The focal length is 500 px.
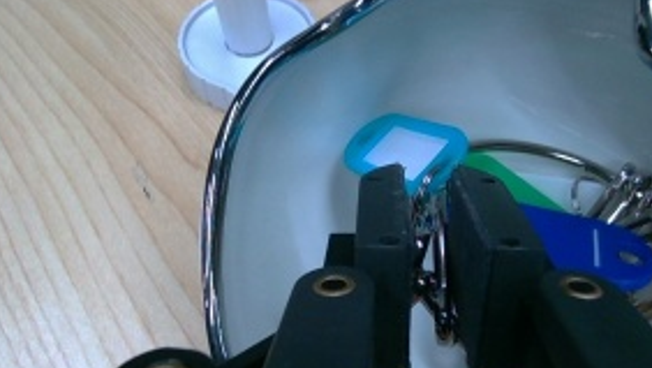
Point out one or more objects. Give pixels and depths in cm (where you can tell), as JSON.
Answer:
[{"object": "light blue tag", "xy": [401, 149], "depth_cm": 13.8}, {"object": "green tag", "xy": [502, 177]}]

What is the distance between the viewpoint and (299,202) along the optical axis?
137mm

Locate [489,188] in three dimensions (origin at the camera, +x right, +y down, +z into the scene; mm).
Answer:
(31, 1, 93)

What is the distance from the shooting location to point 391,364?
0.08 metres

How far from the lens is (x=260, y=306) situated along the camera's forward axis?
0.12m

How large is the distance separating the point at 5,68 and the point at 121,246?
0.11 metres

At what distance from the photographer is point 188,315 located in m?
0.18

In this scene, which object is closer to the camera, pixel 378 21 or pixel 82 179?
pixel 378 21

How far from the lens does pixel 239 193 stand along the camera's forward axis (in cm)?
11.3

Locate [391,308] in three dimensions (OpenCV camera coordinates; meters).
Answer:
(0.011, 0.020, 0.079)

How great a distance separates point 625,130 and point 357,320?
0.368ft

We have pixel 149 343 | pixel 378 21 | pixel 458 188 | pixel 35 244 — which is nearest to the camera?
pixel 458 188

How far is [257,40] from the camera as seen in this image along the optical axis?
209mm

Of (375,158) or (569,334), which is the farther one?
(375,158)

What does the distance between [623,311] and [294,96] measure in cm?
8.3

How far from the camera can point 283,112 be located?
0.390 ft

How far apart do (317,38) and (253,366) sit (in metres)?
0.07

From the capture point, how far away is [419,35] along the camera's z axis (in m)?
0.13
